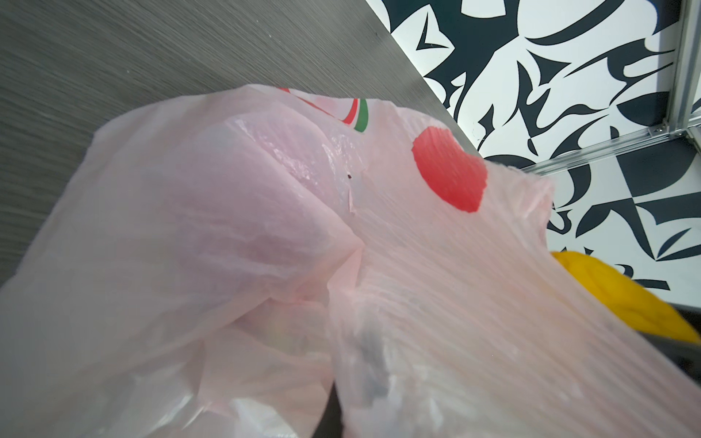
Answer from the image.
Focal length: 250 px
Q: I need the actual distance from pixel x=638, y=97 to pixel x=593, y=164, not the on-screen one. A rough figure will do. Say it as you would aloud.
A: two hundred millimetres
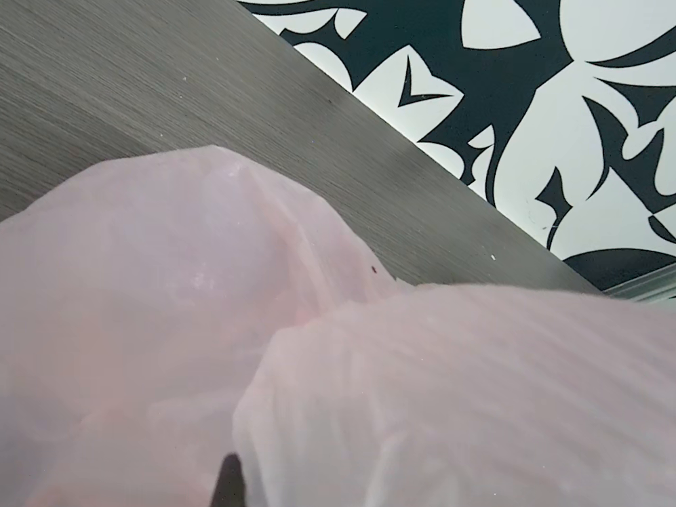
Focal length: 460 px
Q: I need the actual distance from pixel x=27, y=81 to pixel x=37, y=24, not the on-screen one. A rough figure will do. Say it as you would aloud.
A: fifty-one millimetres
